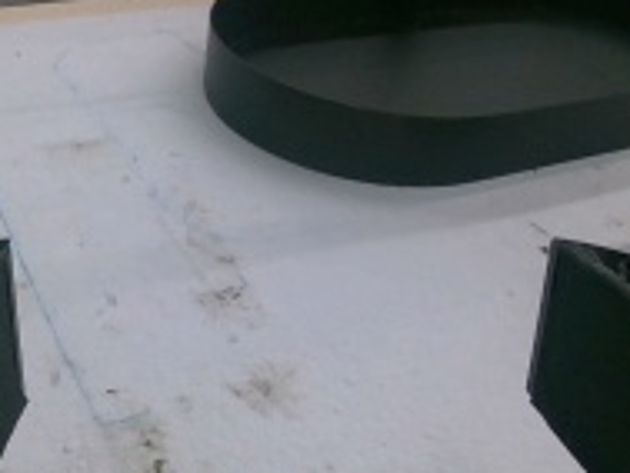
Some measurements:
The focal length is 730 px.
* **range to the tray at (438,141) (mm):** 278
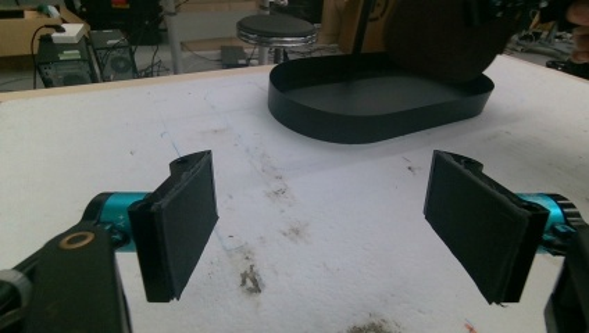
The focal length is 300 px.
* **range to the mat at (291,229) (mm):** 195
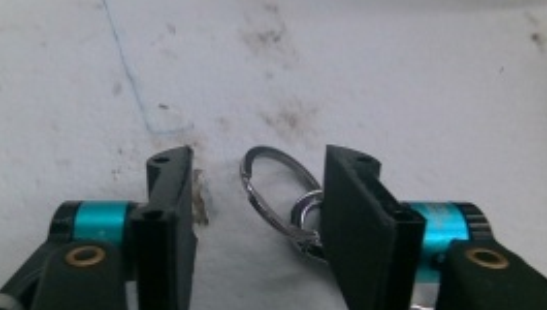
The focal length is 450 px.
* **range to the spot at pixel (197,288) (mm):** 109
